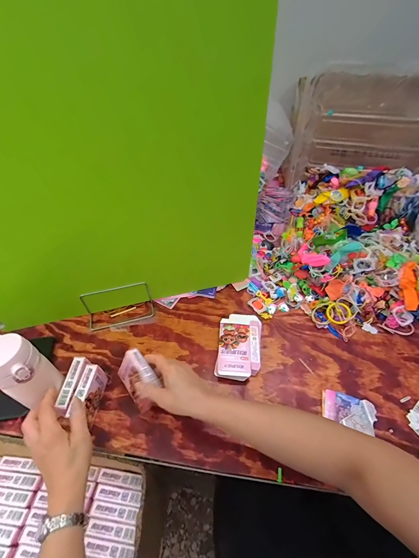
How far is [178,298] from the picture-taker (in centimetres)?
66.3

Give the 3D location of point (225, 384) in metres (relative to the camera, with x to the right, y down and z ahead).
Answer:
(0.031, 0.207, 0.509)

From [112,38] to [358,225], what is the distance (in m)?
0.669

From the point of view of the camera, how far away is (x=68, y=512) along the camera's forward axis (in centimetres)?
31.1

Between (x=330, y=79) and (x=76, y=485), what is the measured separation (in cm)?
94.7

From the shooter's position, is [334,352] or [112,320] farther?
[112,320]

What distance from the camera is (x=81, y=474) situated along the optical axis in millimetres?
339

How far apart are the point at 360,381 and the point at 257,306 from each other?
0.256 meters

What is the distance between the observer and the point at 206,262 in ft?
2.201

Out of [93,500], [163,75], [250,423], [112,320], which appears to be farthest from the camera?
[112,320]

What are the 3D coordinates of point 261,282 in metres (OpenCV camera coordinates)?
(0.135, 0.010, 0.676)

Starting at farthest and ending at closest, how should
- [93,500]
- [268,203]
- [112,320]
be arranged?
[268,203]
[112,320]
[93,500]

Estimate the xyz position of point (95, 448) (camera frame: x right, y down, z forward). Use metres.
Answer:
(-0.197, 0.292, 0.447)

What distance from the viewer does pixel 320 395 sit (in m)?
0.491

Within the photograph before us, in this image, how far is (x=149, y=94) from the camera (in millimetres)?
526

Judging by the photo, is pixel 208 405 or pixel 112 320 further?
pixel 112 320

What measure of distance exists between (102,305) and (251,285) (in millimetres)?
378

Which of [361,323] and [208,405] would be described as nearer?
[208,405]

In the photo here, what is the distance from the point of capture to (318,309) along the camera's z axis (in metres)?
0.630

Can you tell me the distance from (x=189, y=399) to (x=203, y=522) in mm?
753

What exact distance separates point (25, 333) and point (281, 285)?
628mm

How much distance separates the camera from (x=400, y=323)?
1.924 feet

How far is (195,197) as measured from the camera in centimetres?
59.7
